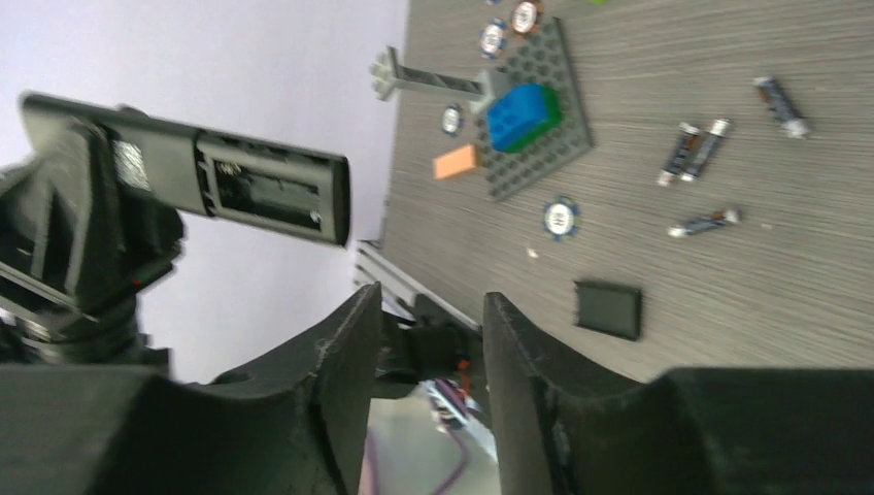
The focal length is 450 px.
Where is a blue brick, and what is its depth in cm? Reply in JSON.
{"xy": [517, 113], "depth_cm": 37.1}
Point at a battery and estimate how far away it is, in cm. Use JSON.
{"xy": [769, 88], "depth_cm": 25.3}
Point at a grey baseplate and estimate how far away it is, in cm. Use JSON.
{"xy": [538, 64], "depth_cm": 40.1}
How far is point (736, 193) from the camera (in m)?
0.275
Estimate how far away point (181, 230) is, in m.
0.241
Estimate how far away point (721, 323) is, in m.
0.284
